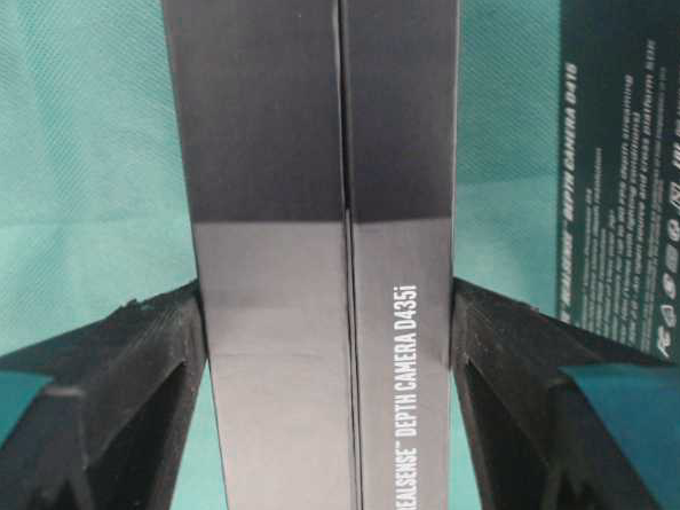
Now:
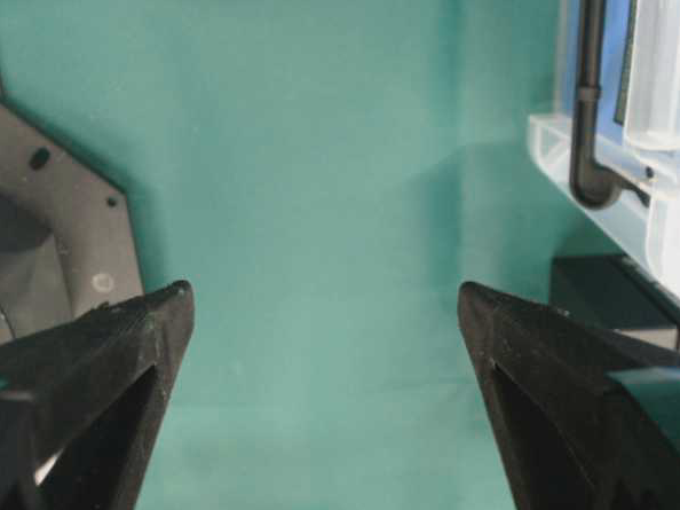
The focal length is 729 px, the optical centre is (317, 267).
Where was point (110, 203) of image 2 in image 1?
out of view
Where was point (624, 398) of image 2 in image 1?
on the gripper
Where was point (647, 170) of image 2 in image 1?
out of view
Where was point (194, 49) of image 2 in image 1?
out of view
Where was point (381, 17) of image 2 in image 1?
out of view
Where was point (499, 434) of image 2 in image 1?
on the gripper
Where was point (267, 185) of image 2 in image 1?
out of view
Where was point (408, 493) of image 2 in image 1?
hidden
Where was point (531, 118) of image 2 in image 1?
out of view
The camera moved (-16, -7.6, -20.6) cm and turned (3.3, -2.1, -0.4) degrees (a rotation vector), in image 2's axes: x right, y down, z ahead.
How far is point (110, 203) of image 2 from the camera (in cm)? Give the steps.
Match in image 1: out of view, so can't triangulate
Depth by eye ≈ 38.3 cm
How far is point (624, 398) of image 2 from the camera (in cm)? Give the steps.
Match in image 1: it moves with the camera, so can't triangulate
Depth by eye ≈ 9.4 cm
